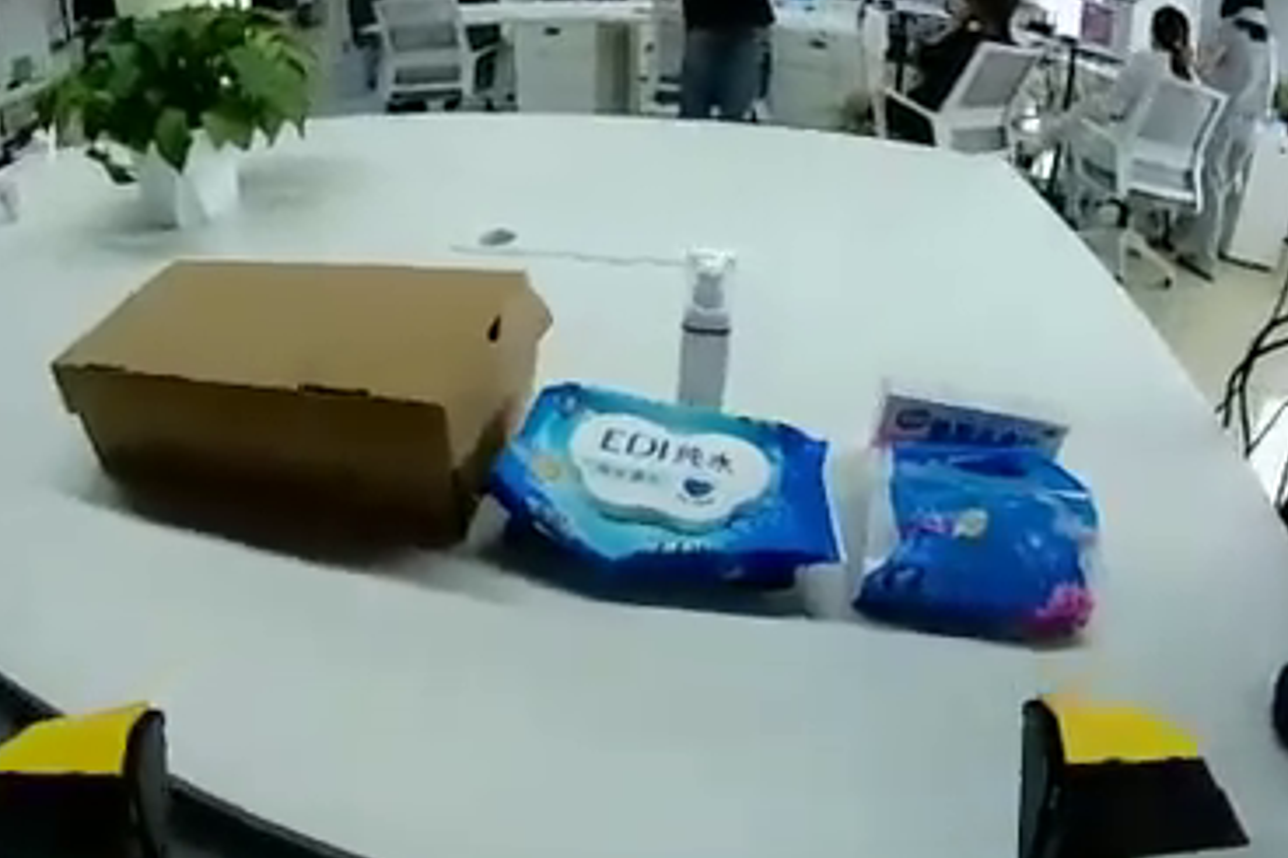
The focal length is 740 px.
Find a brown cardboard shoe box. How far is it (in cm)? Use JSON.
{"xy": [327, 397], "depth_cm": 36.4}
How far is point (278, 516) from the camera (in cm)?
41.7
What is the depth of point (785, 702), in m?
0.309
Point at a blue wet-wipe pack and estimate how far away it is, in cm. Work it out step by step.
Pixel: (656, 492)
Opposite edges: (500, 460), (833, 526)
Apparent size = sqrt((833 - 500)**2 + (526 - 460)**2) = 339 px
Real size ~ 17.8 cm
Depth = focal length * real size / apparent size = 740 * 17.8 / 339 = 38.9 cm
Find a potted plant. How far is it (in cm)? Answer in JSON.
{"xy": [173, 92], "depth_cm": 73.9}
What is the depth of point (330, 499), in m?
0.408
